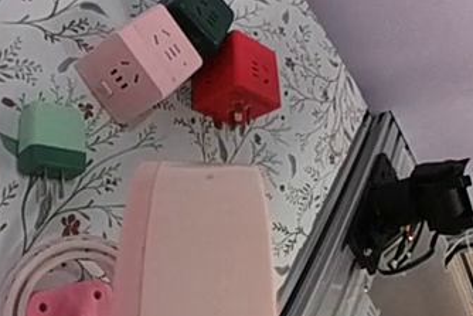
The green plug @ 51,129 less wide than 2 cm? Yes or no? no
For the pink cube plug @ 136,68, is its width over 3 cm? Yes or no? yes
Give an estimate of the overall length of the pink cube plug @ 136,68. 8.1 cm
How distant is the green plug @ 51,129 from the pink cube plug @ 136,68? 7.3 cm
